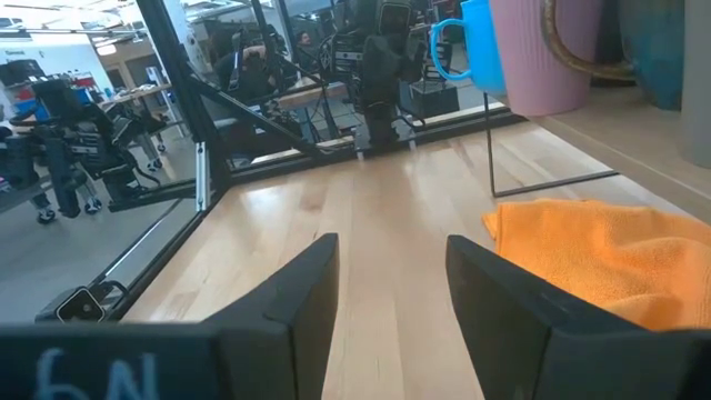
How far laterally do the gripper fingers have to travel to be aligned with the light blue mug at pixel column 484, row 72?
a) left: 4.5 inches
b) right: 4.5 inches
b) right: 4.5 inches
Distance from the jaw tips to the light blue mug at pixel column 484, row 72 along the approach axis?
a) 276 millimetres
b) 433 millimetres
a) 276 millimetres
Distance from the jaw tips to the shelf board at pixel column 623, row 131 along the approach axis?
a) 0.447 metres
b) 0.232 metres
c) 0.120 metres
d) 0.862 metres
c) 0.120 metres
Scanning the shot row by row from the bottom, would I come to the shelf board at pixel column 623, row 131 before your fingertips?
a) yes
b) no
b) no
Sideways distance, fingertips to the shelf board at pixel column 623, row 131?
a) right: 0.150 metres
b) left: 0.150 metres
a) right: 0.150 metres
